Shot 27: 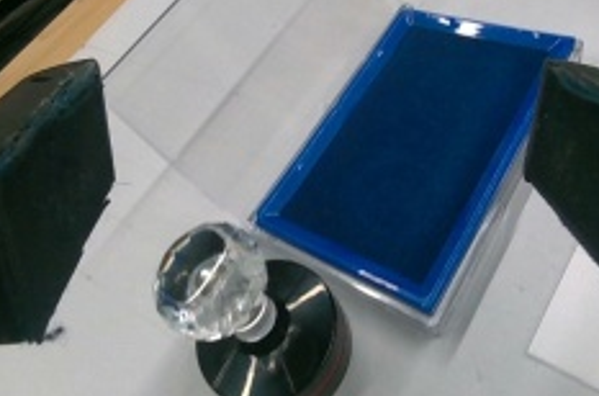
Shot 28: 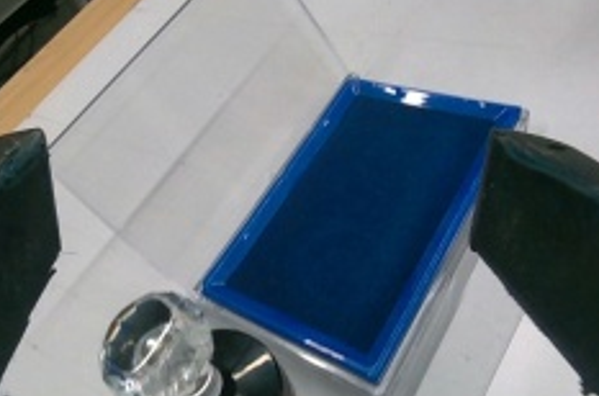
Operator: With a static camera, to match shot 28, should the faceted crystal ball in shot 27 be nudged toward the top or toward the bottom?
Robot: Toward the bottom.
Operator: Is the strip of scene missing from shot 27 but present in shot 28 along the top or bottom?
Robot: Top.
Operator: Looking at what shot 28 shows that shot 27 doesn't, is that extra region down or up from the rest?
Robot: Up.
